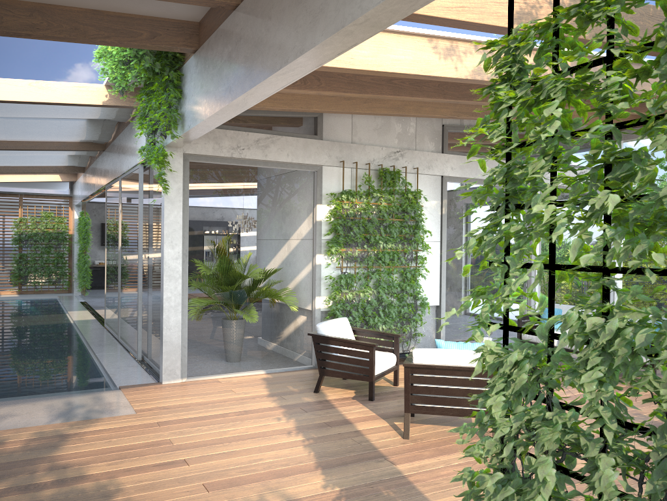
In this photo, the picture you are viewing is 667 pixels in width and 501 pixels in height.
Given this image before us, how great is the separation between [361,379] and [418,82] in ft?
11.0

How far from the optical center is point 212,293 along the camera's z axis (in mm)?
6916

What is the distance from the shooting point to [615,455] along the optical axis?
1.65 metres

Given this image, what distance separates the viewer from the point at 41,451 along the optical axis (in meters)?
4.43

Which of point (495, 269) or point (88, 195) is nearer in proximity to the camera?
point (495, 269)

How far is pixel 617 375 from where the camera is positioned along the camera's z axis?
1682mm

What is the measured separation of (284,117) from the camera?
7333 millimetres

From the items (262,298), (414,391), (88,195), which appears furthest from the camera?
(88,195)

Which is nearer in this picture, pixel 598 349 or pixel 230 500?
pixel 598 349

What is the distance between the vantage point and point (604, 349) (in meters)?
1.59

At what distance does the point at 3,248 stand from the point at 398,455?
2267 cm

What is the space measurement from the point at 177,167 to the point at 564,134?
548 cm

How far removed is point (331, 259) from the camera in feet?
24.2

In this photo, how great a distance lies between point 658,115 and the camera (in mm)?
1583

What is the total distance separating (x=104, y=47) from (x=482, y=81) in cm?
402

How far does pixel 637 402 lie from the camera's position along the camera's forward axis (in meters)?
6.06

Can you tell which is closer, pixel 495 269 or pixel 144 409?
pixel 495 269

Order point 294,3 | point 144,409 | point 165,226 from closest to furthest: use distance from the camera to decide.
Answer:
point 294,3 < point 144,409 < point 165,226

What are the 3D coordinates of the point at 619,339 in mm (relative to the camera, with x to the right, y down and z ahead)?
(779, 243, 1576)

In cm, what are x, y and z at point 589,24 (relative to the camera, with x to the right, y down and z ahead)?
(77, -68, 175)

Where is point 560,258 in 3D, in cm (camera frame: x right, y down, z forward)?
(384, 13, 977)

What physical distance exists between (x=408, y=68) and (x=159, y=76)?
8.82ft

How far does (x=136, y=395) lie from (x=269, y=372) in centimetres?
171
